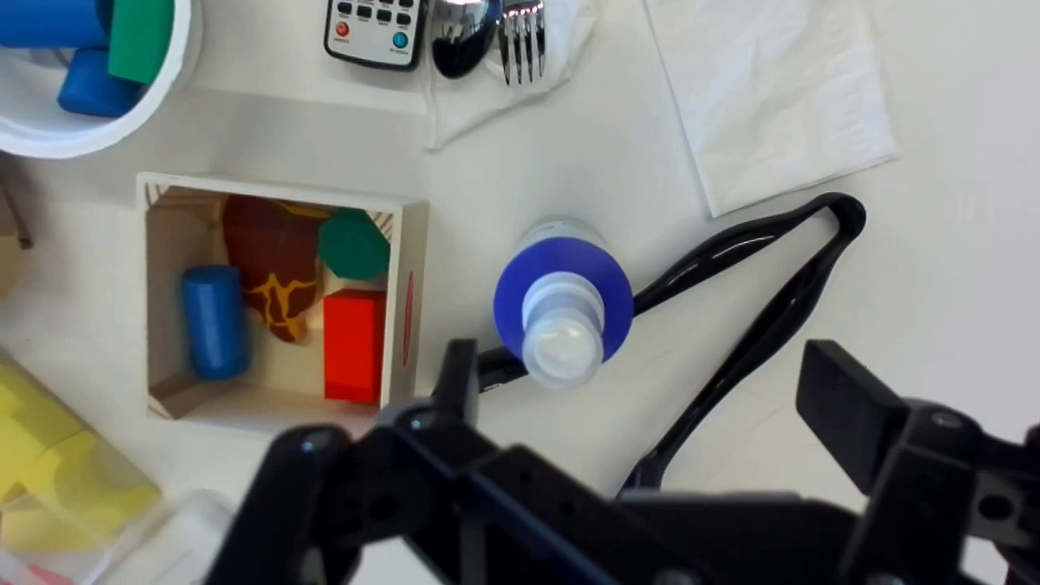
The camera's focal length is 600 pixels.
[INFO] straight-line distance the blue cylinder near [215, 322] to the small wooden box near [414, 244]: 121 mm
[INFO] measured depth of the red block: 334 mm
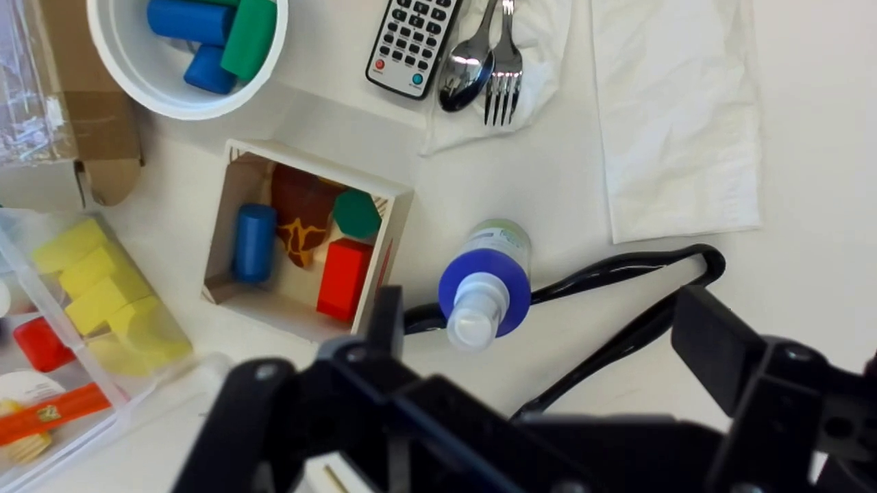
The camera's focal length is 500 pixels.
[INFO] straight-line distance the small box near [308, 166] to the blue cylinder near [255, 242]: 90 mm
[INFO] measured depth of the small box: 363 mm
